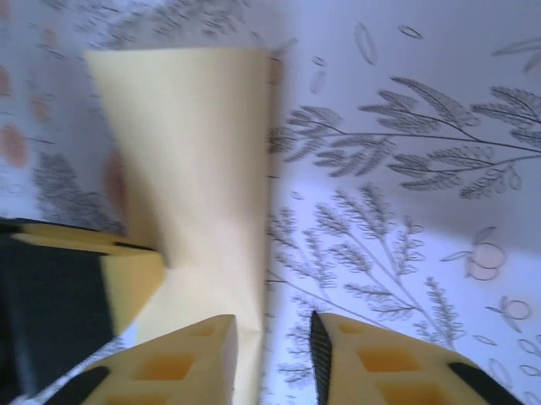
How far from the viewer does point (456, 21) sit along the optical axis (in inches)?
3.76

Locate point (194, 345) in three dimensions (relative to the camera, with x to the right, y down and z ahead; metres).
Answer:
(-0.016, 0.031, 0.071)

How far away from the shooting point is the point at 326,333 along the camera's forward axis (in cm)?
7.5

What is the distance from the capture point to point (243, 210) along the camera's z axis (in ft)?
0.460

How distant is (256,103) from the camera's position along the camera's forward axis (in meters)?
0.128

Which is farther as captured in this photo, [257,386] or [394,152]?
[257,386]

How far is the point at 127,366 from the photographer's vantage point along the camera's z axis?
0.063m

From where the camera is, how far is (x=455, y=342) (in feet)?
0.393

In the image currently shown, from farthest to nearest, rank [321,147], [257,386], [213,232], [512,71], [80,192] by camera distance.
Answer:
1. [80,192]
2. [257,386]
3. [213,232]
4. [321,147]
5. [512,71]

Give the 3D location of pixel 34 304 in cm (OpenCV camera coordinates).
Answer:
(-8.5, 3.7, 11.8)

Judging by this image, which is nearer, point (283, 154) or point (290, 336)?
point (283, 154)

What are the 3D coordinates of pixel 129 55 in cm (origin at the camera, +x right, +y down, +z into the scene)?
(-6.0, -6.3, 14.1)

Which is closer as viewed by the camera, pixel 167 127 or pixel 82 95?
pixel 167 127

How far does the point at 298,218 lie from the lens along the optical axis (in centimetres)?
13.5

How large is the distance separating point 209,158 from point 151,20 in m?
0.067

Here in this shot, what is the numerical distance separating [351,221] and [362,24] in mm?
68

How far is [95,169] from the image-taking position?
18.3 cm

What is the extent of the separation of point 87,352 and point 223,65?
0.410 feet

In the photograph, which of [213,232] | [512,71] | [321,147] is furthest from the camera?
[213,232]

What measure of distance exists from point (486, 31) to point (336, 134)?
52 millimetres

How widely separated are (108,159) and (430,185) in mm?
156

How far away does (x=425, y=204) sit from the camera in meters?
0.112

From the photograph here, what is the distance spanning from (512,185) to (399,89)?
0.046 metres
